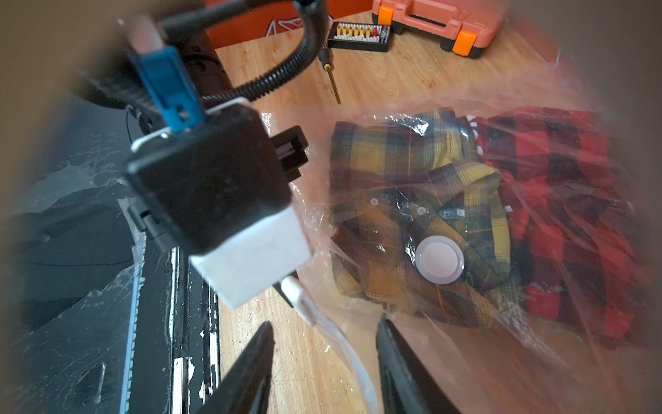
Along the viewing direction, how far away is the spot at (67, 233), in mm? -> approx. 418 mm
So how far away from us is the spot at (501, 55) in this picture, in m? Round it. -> approx. 0.51 m
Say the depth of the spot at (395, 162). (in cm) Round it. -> approx. 40 cm
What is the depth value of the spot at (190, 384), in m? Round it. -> approx. 0.30 m
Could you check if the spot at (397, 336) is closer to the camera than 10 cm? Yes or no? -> yes
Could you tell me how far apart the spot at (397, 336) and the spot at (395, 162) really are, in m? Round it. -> approx. 0.35 m
